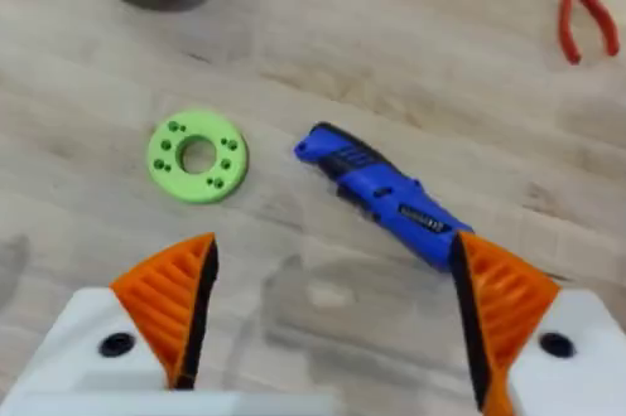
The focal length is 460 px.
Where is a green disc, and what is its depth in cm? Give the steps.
Location: (189, 126)
Edge pixels: (147, 156), (246, 156)
Apparent size = 246 − 147 = 99 px
Real size ≈ 9.1 cm
Depth = focal length × real size / apparent size = 460 × 9.1 / 99 = 42.3 cm
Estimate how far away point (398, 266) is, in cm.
44.6
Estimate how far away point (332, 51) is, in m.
0.467
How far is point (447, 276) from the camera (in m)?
0.448
